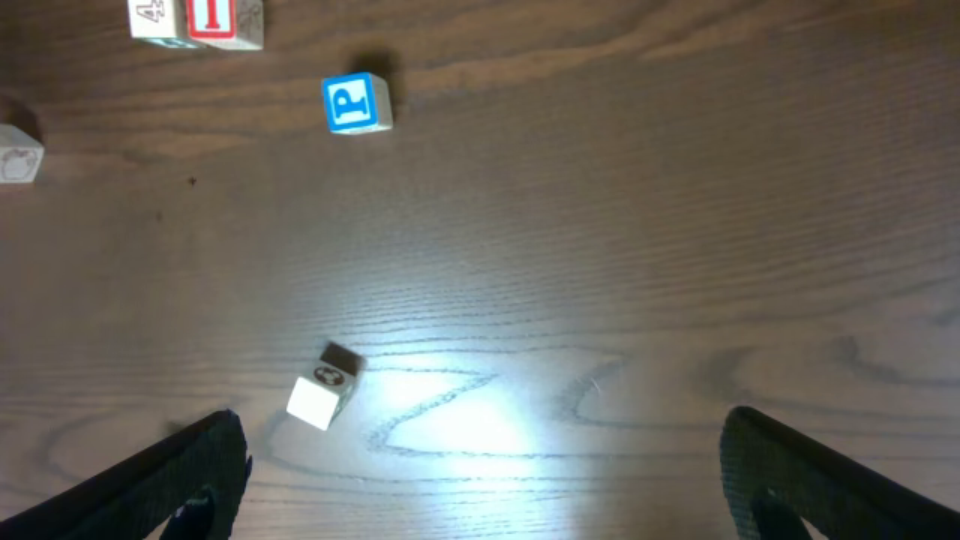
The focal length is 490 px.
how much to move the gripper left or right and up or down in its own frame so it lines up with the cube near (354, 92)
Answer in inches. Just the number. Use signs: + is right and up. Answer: -2.7, 1.9
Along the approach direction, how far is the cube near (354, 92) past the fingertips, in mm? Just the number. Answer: 219
